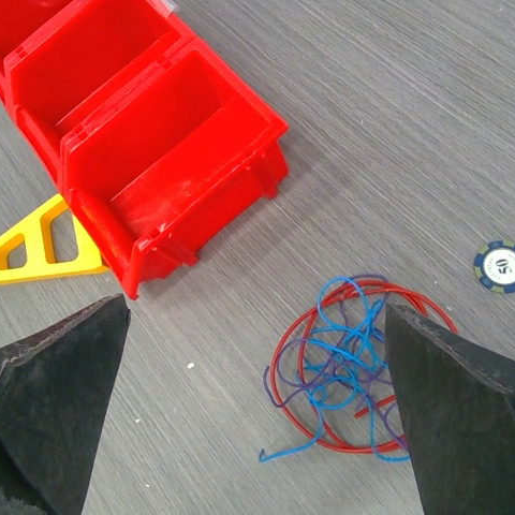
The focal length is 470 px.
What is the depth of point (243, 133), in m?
0.425
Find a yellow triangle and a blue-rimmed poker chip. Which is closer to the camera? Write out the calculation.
Yellow triangle: pixel (30, 233), depth ~ 43.9 cm
Blue-rimmed poker chip: pixel (504, 265), depth ~ 34.2 cm
Comparison: 34.2 < 43.9
Closer: blue-rimmed poker chip
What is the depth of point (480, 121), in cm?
38.0
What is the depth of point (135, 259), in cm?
34.1
